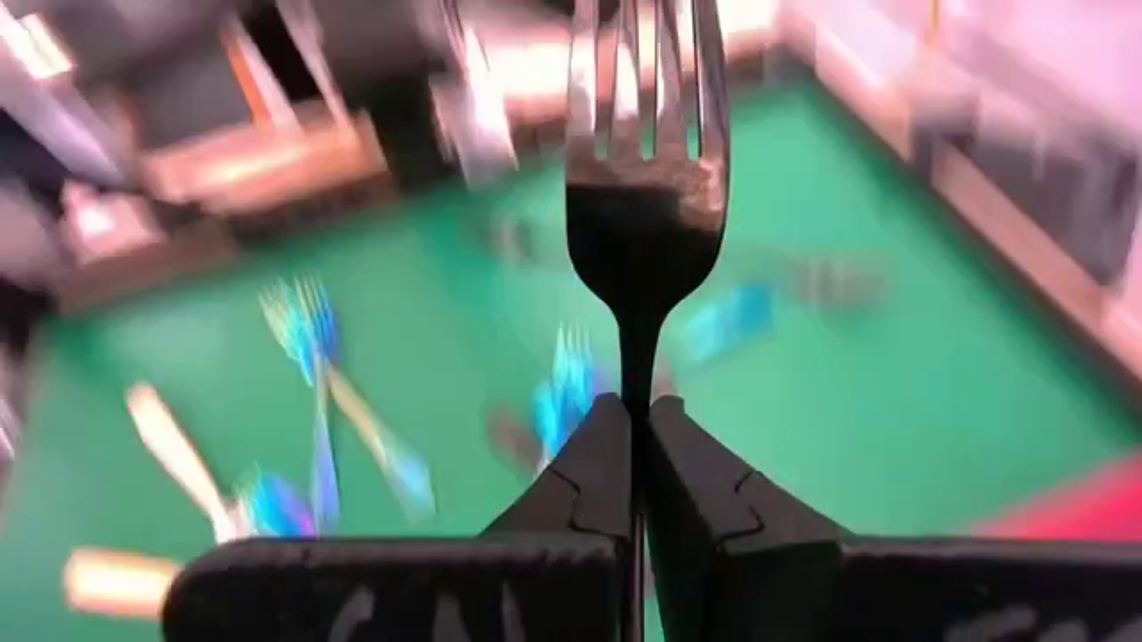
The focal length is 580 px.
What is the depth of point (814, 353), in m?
0.401
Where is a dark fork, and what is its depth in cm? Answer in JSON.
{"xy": [645, 202], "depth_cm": 9.3}
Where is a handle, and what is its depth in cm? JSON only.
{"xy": [168, 444], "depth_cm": 42.1}
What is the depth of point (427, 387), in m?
0.423
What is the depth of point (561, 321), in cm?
44.3
